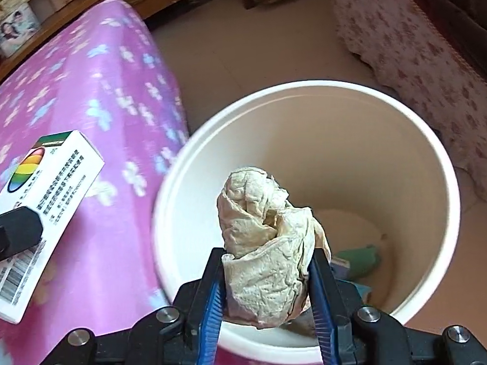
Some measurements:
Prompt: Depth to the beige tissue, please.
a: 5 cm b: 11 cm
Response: b: 11 cm

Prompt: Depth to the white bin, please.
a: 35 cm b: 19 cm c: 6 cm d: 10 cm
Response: a: 35 cm

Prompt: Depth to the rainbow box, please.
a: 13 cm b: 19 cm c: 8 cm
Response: a: 13 cm

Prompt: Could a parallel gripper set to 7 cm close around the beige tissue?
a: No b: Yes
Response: b: Yes

